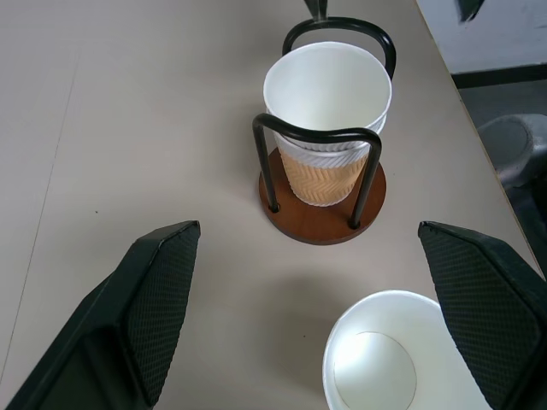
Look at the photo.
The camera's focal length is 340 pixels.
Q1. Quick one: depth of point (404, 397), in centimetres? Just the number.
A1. 22.0

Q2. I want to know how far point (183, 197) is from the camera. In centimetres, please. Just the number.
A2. 29.5

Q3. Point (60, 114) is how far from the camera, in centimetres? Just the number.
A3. 35.0

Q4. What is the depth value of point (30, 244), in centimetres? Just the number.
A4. 29.2

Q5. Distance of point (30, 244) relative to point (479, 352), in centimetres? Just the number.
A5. 33.9

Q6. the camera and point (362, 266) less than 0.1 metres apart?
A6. No.

